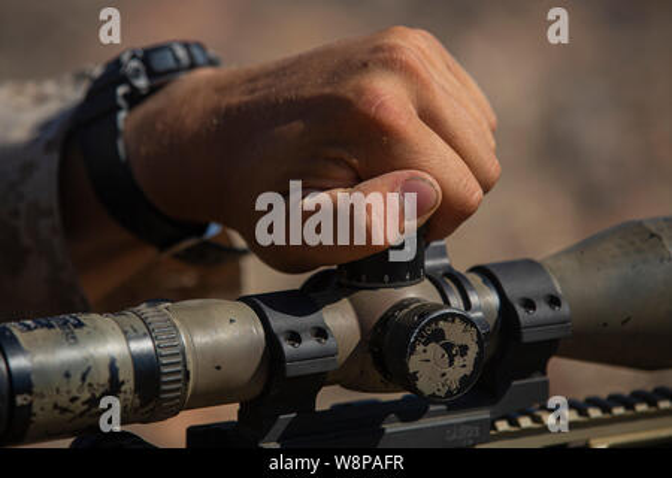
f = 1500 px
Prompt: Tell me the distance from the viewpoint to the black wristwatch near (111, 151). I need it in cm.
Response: about 58.5 cm

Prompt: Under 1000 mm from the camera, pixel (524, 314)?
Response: yes

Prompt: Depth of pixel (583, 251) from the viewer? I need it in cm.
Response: about 48.2 cm

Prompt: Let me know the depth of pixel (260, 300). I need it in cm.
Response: about 42.9 cm

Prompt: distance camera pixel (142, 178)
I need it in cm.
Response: about 57.2 cm

